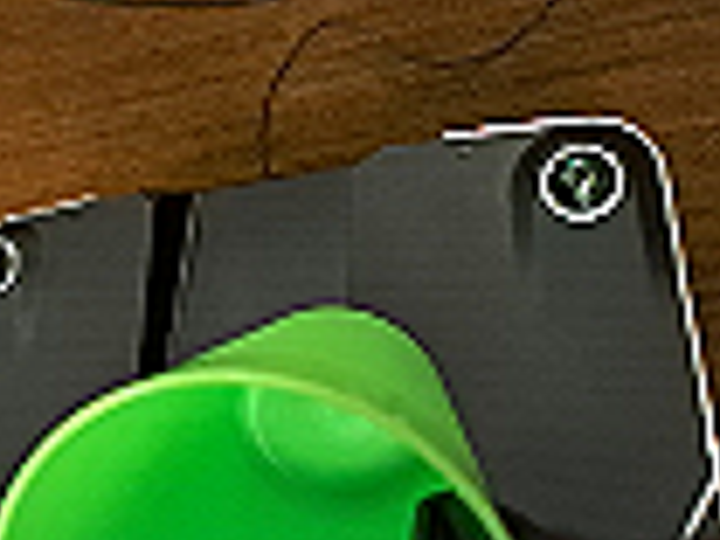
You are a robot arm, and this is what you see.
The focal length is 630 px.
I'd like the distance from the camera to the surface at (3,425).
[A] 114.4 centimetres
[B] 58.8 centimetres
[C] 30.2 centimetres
[B]

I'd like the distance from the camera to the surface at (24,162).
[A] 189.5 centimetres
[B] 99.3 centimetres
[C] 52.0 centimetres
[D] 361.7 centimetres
[B]

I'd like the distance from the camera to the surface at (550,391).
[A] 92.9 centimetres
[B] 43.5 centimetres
[B]

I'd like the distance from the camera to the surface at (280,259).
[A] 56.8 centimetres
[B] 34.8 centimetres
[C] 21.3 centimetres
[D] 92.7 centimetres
[A]

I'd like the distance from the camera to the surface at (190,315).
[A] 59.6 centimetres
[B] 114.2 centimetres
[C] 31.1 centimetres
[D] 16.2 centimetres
[A]

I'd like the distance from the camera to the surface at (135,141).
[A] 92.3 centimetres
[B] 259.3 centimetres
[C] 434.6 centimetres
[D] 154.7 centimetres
[A]

